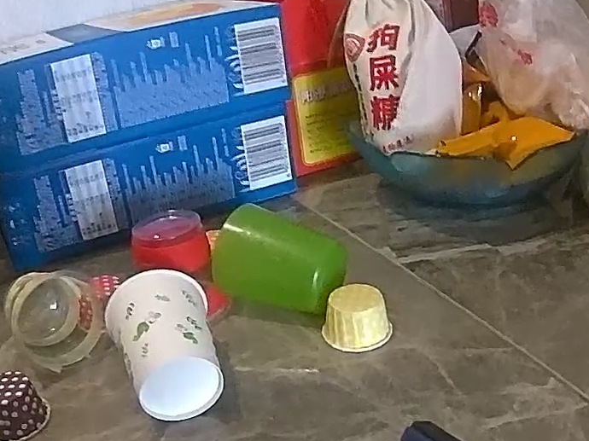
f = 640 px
[request] Tell me how wide the green cup at (x=269, y=258) is.
[reply] 6.0 cm
[request] How long does the green cup at (x=269, y=258) measure from end to end?
[reply] 9.0 cm
[request] What length does the white paper cup at (x=154, y=312) have?
[reply] 9.6 cm
[request] What's the distance from my viewpoint to the green cup at (x=269, y=258)?
[reply] 43.8 cm
[request] need width of the white paper cup at (x=154, y=312)
[reply] 5.3 cm
[request] How much distance separates the camera from the white paper cup at (x=154, y=312)?
[reply] 38.3 cm
